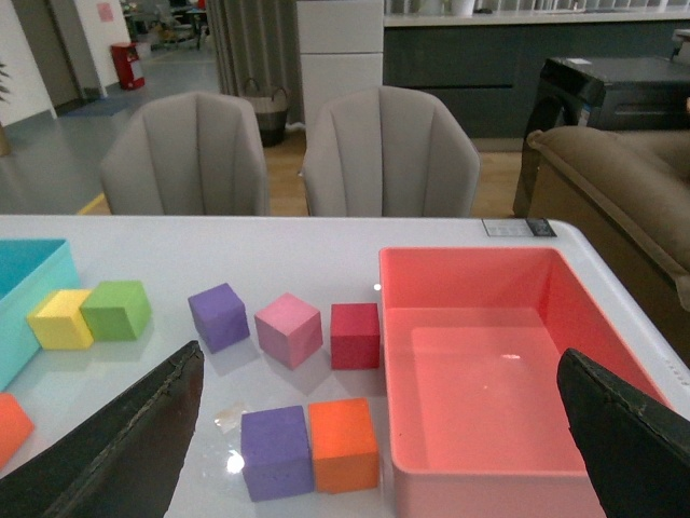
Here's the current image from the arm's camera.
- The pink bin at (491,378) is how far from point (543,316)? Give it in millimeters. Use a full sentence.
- From point (543,316) to the pink bin at (491,378) it is 147 millimeters.
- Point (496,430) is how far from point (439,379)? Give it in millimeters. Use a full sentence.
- From point (439,379) to point (496,430) it is 90 millimeters.
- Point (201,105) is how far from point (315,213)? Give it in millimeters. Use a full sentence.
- From point (315,213) to point (201,105) it is 385 millimeters.
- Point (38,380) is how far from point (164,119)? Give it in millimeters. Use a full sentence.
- From point (164,119) to point (38,380) it is 682 millimeters.
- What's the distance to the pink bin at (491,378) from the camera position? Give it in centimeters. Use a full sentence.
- The distance between the lens and the pink bin at (491,378) is 54 centimeters.
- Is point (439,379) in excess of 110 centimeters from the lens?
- nope
